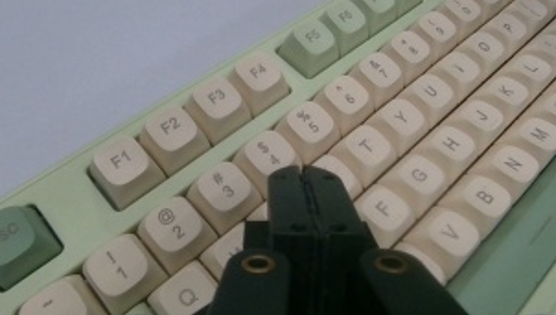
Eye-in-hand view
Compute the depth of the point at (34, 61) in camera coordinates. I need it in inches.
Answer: Maybe 7.7 in.
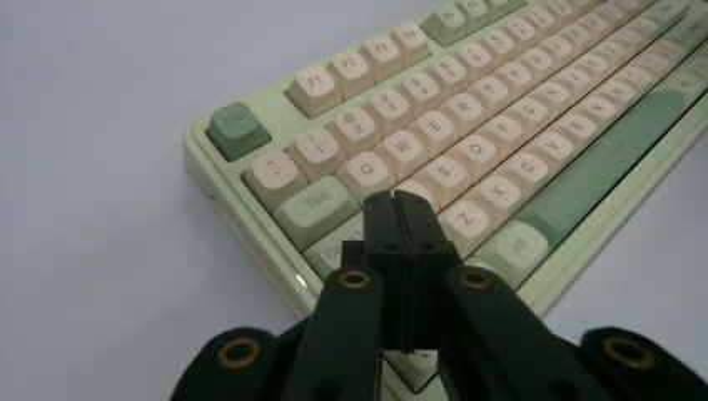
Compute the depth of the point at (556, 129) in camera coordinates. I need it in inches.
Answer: Maybe 6.2 in.
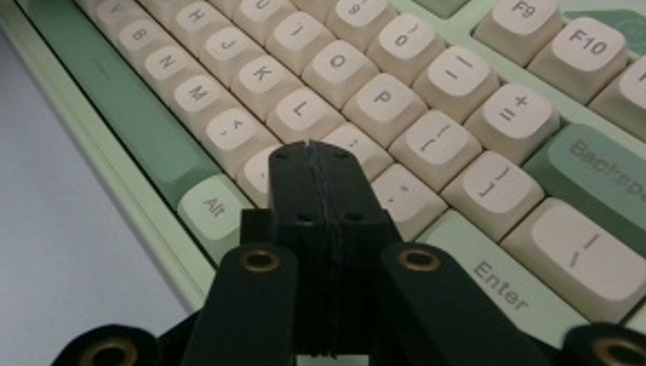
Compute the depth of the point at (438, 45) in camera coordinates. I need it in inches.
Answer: Maybe 5.6 in.
